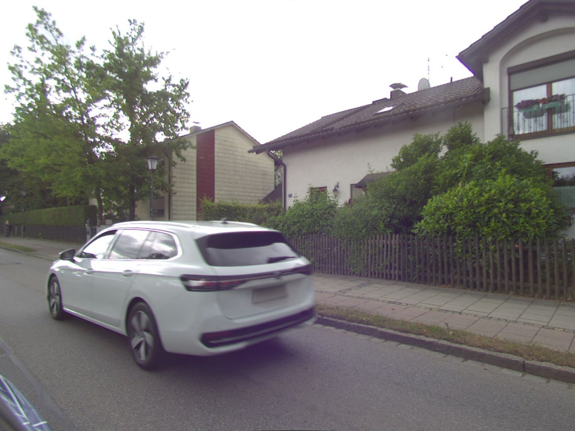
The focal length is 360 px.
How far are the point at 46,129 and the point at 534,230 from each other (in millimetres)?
22087

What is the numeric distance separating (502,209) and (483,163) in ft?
5.28

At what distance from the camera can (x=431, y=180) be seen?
838 cm

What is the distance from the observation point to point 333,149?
14605 mm

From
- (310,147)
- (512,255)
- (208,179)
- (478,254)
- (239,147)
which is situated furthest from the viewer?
(239,147)

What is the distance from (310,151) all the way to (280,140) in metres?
1.40

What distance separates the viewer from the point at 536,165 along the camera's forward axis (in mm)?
7823

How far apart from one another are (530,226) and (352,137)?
859 centimetres

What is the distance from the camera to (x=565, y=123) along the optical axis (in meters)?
9.48

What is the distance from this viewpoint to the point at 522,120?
10.2 m

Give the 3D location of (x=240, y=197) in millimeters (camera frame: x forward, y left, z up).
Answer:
(27690, 3644, 1396)

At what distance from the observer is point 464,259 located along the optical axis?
687cm

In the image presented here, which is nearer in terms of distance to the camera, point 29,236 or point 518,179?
point 518,179

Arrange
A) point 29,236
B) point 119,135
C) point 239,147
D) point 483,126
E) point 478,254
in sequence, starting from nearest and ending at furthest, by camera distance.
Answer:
1. point 478,254
2. point 483,126
3. point 119,135
4. point 239,147
5. point 29,236

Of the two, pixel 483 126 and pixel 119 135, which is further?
pixel 119 135

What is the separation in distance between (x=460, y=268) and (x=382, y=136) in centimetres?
715

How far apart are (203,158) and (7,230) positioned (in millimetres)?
22285

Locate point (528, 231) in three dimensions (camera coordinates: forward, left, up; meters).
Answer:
(6.29, -4.28, -0.28)

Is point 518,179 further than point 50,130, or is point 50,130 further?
point 50,130

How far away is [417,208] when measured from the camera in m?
8.78

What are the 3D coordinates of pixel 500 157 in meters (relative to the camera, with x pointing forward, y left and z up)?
(7.89, -4.74, 1.27)

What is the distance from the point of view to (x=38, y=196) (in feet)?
122

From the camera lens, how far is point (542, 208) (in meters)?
6.20
